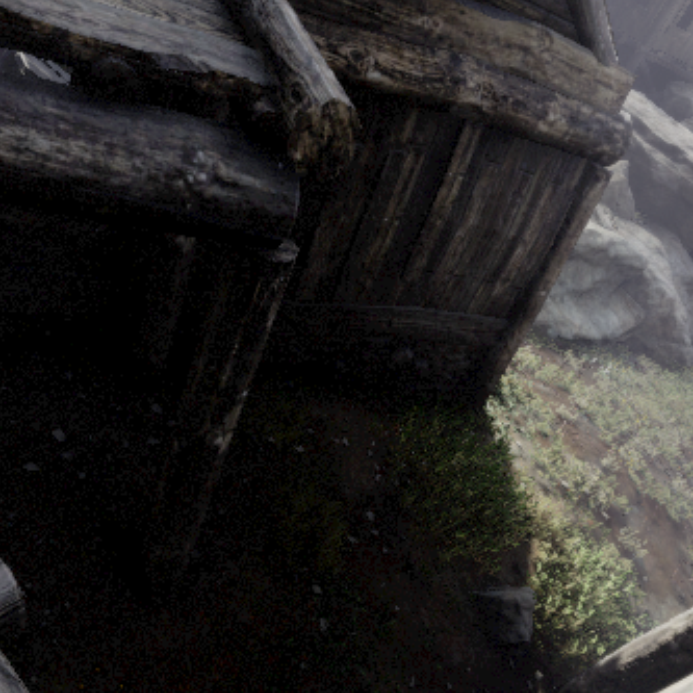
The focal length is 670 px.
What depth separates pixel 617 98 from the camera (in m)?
7.50

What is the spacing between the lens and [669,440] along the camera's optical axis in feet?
42.3

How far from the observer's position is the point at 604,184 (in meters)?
7.97

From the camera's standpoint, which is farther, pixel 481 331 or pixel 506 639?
pixel 481 331

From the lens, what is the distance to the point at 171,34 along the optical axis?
3555 mm

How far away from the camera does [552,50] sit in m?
6.79

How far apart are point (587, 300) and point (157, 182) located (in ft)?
45.6

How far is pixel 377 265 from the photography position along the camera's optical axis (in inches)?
288

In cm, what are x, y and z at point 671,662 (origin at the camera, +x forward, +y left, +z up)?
(535, -268, -265)

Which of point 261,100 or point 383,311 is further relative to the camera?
point 383,311

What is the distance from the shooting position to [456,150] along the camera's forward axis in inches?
269

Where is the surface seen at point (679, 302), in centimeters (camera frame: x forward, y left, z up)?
(1762, -828, 90)

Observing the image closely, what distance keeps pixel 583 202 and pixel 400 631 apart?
204 inches

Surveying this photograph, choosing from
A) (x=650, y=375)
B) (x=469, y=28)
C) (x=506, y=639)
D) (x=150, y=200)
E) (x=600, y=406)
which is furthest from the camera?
(x=650, y=375)

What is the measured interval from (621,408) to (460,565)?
6202 millimetres

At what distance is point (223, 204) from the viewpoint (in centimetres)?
364

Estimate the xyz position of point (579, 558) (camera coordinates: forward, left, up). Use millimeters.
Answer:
(7818, -2763, -2579)

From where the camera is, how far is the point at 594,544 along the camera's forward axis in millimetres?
8970

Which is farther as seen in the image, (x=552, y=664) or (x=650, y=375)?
(x=650, y=375)

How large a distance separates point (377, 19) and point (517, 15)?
1405mm

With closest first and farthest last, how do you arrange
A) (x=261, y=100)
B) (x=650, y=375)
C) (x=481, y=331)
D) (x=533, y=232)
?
(x=261, y=100) < (x=533, y=232) < (x=481, y=331) < (x=650, y=375)

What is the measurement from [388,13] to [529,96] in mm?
1715

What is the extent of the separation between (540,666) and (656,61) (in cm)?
2952
